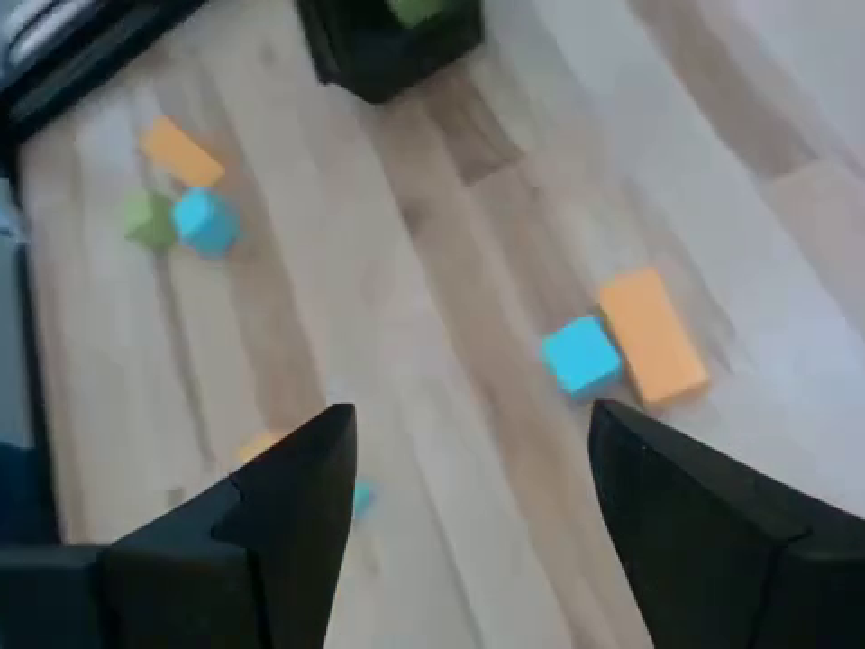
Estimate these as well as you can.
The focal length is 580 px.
- The cube located at column 150, row 231 is the target. Which way does the orange block located at column 662, row 359 have to move in the image to reach it, right or left?
- left
- If we want the gripper farther from the light blue block located at column 582, row 359, do we nudge it right or left?
- left
- Would advancing the gripper 7 cm along its pointing direction leave the fingertips short of the point level with the orange block located at column 662, row 359? Answer yes or no.
- yes
- versus the light blue block located at column 582, row 359, is the cube located at column 150, row 231 farther or closer in camera depth?
- farther
- Looking at the picture, is the cube located at column 150, row 231 down or up from the light blue block located at column 582, row 359? Just say which.
- up
- Which way in the image, up or down, should the robot move the orange block located at column 662, row 359 to put it at the cube located at column 150, row 231?
- up
